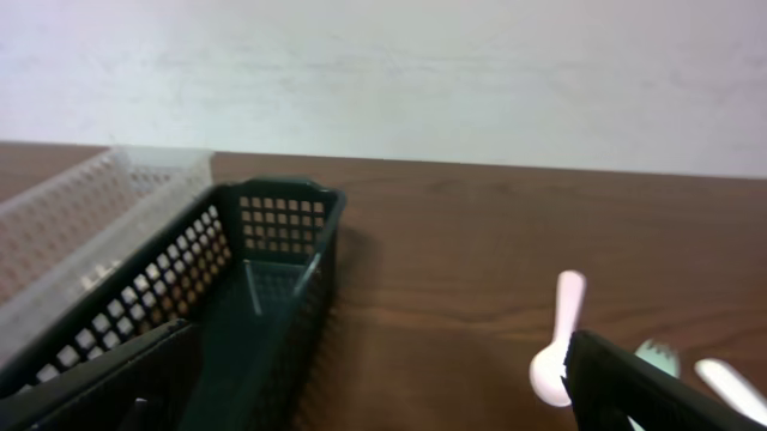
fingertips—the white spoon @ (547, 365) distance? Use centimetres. 24.0
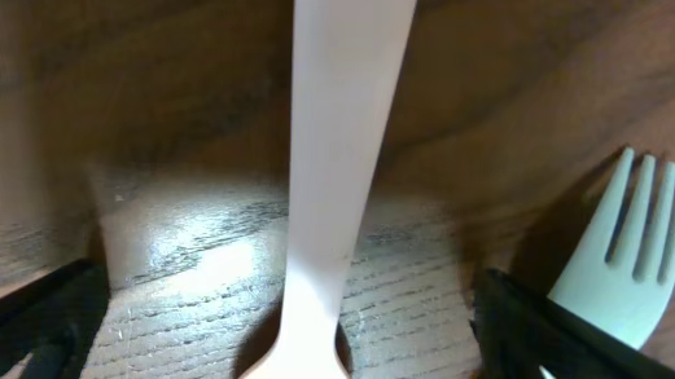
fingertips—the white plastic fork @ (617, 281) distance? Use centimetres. 7.0
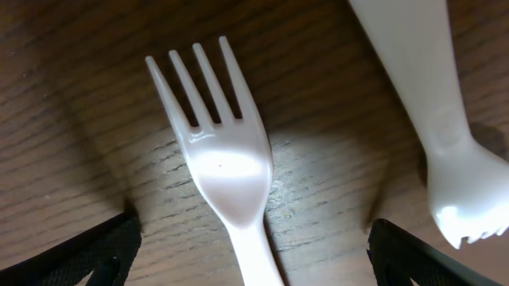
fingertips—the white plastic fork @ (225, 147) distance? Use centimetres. 3.9
